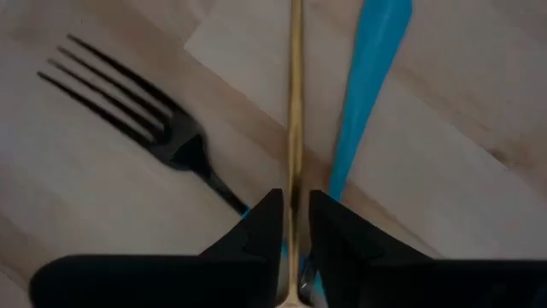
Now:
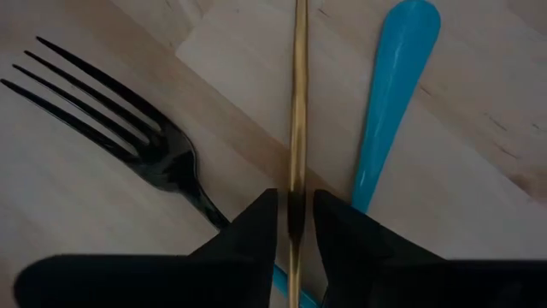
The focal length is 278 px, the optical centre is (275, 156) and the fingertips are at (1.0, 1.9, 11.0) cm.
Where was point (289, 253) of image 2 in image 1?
[288, 222]
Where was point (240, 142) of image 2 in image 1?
[244, 124]
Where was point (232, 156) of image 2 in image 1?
[237, 138]
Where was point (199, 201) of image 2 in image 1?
[210, 180]
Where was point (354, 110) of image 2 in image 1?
[339, 90]
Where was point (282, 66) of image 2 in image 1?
[279, 56]
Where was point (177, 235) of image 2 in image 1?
[190, 210]
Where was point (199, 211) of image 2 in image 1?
[210, 188]
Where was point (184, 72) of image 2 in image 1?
[192, 63]
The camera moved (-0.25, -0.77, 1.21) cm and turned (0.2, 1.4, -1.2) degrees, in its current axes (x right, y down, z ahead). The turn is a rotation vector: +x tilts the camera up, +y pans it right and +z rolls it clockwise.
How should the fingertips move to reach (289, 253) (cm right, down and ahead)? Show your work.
In image 1: (288, 222)
Lens distortion: small
With the camera's turn undone = (288, 222) rotated by (-0.2, -1.4, 1.2) degrees = (280, 223)
Parallax in y = 223 − 253 = -30 px
Pixels from centre = 223 − 156 = 67 px
Depth = (focal length × move down − pixels from centre × move ahead) / parallax = (278 × (-0.77) − 67 × 1.21) / (-30) = (-214.06 − 81.07) / (-30) = -295.13 / (-30) = 9.8 cm
Right of the camera = (x − centre x) × depth / focal length = (289 − 275) × 9.8 / 278 = 0.5 cm
Down from the camera = (y − centre y) × depth / focal length = (253 − 156) × 9.8 / 278 = 3.4 cm
Offset = (right, down, depth) − fingertips = (0.5, 3.4, 9.8) − (1.0, 1.9, 11.0) = (-0.5, 1.5, -1.2) cm
Between the fingers? maybe
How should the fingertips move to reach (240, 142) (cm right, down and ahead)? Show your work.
In image 1: (244, 124)
Lens distortion: small
With the camera's turn undone = (244, 124) rotated by (-0.2, -1.4, 1.2) degrees = (238, 124)
Parallax in y = 124 − 142 = -18 px
Pixels from centre = 124 − 156 = -32 px
Depth = (focal length × move down − pixels from centre × move ahead) / parallax = (278 × (-0.77) − (-32) × 1.21) / (-18) = (-214.06 − (-38.72)) / (-18) = -175.34 / (-18) = 9.7 cm
Right of the camera = (x − centre x) × depth / focal length = (240 − 275) × 9.7 / 278 = -1.2 cm
Down from the camera = (y − centre y) × depth / focal length = (142 − 156) × 9.7 / 278 = -0.5 cm
Offset = (right, down, depth) − fingertips = (-1.2, -0.5, 9.7) − (1.0, 1.9, 11.0) = (-2.2, -2.4, -1.3) cm
Between the fingers? no
